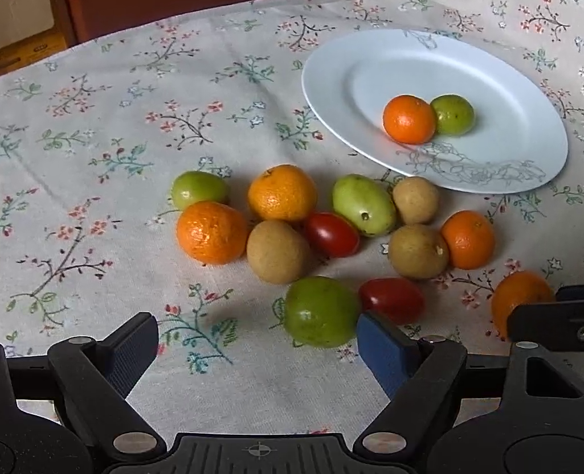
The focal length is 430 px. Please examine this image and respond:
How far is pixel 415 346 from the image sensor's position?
109mm

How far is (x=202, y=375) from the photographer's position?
0.17m

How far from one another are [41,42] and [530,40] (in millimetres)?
563

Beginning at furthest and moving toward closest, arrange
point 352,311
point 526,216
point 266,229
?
point 526,216 → point 266,229 → point 352,311

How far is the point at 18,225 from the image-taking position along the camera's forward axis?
0.694 ft

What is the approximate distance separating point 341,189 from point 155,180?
4.25 inches

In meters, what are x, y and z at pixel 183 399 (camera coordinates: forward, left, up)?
(0.160, 0.043, -0.067)

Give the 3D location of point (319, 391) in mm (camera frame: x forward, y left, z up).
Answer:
(166, -12, -63)

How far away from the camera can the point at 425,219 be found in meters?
0.21

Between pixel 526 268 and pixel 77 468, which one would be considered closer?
pixel 77 468

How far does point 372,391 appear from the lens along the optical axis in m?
0.17

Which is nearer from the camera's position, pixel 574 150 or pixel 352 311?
pixel 352 311

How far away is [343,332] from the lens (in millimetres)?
167

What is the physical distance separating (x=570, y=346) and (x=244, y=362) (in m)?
0.13

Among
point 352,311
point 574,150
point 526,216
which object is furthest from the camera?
point 574,150

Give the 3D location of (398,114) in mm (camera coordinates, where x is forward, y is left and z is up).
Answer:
(243, -65, 73)

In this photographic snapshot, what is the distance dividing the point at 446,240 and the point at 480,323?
0.04 m

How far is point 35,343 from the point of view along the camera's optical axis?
0.549 feet

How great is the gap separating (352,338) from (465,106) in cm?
17.1

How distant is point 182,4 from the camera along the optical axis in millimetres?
344

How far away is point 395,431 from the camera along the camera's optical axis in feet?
0.21

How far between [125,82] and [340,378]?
0.27 metres

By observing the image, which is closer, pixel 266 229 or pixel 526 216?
pixel 266 229
